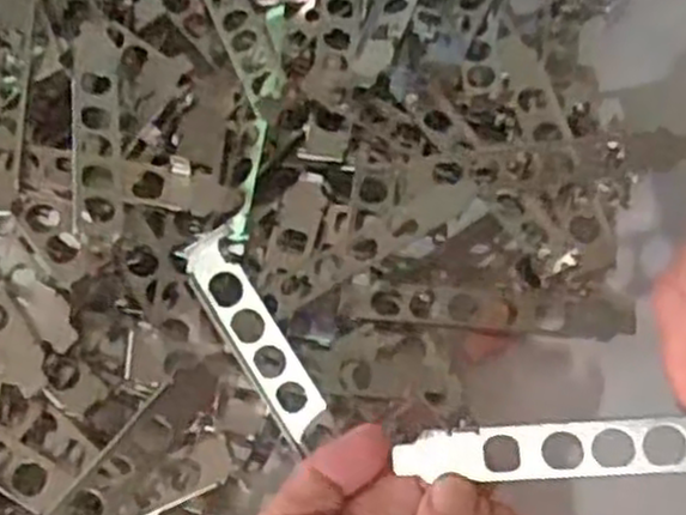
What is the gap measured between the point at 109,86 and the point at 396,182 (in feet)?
0.42

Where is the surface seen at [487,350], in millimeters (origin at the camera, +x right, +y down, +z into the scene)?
(59, 38, 373)

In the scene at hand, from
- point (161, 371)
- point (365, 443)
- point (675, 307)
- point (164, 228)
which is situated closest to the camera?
point (675, 307)

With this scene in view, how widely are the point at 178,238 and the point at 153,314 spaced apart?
0.103 ft

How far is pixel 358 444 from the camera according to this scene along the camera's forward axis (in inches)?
11.91

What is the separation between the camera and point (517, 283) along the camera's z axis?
1.255ft

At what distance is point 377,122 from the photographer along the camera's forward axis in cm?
40.1

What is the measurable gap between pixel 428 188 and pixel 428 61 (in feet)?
0.21

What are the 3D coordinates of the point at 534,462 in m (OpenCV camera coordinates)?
(0.061, 0.065, 0.286)

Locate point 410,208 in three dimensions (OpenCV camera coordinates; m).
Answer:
(0.028, -0.020, 0.380)

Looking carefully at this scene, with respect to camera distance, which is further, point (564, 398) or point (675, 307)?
point (564, 398)

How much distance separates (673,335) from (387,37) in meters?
0.20

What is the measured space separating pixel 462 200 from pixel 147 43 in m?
0.16

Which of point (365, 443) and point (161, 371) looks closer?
point (365, 443)

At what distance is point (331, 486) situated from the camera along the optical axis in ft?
0.97

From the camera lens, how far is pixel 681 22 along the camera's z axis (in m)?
0.46

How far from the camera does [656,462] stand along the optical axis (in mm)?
279

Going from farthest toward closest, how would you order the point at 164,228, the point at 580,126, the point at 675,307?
the point at 580,126
the point at 164,228
the point at 675,307

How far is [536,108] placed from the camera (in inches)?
16.28

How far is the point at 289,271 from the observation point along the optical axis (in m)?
0.37

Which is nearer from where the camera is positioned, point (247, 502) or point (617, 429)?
point (617, 429)

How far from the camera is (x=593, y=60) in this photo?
442 millimetres

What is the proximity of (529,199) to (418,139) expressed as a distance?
0.177 feet
